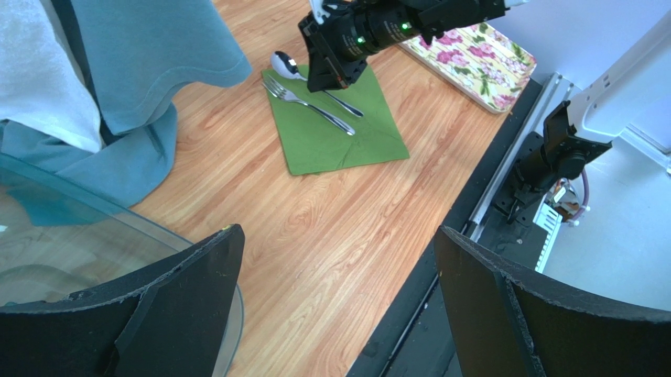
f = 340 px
### Would moving the gripper right in the camera's view bring it closer to the spoon near column 283, row 63?
[A] no [B] yes
[A]

### In the unaltered camera image, is the fork near column 278, row 90 to the right or left of the gripper?
[A] left [B] right
[A]

